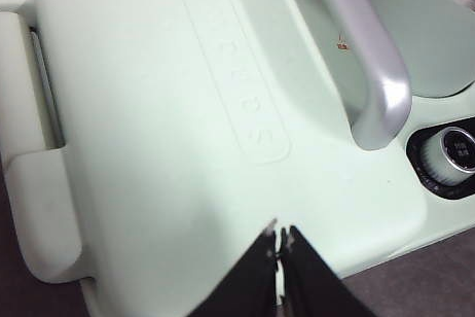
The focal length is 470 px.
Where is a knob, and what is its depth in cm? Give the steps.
Position in the image: (451, 154)
Edges: (437, 134), (466, 178)
Apparent size = sqrt((466 - 437)^2 + (178 - 134)^2) = 53 px
Real size ≈ 3.1 cm
Depth = focal length * real size / apparent size = 470 * 3.1 / 53 = 27.5 cm
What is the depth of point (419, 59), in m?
0.301
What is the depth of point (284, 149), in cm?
22.8
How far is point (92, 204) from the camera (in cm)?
18.7
